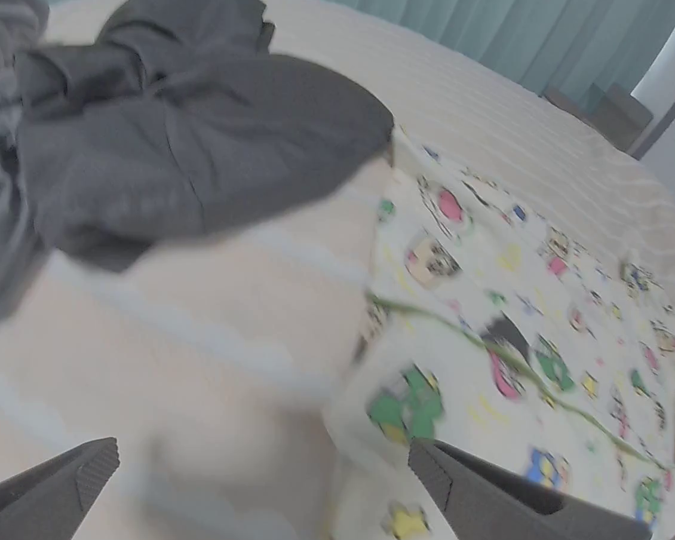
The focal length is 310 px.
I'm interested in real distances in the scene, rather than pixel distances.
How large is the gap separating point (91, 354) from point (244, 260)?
0.326ft

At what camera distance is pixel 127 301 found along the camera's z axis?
0.138 metres

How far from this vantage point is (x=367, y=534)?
0.106 metres

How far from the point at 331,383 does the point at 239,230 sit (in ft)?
0.356

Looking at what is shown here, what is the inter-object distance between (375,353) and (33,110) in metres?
0.237

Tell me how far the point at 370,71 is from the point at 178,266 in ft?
1.505

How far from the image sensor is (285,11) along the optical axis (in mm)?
611

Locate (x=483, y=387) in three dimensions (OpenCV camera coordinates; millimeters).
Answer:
(92, 70, 181)

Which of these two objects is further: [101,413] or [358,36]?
[358,36]

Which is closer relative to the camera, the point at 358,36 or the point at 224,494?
the point at 224,494

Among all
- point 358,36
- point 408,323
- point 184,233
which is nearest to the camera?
point 184,233

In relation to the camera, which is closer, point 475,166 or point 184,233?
point 184,233

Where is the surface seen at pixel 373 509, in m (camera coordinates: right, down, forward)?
(0.021, 0.103, 0.116)

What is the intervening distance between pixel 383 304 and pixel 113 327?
0.152 meters

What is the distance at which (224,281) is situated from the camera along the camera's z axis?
0.165 meters

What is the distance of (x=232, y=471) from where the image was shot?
114 mm

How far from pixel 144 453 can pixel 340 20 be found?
0.931 m

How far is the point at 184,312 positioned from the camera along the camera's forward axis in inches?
5.77

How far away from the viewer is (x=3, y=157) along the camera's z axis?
4.07 inches

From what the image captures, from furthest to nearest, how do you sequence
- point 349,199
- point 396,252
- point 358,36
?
point 358,36
point 349,199
point 396,252

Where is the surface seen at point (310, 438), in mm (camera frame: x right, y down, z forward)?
(-10, 79, 134)

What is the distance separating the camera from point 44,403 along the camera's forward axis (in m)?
0.093

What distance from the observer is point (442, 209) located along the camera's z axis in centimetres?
26.7
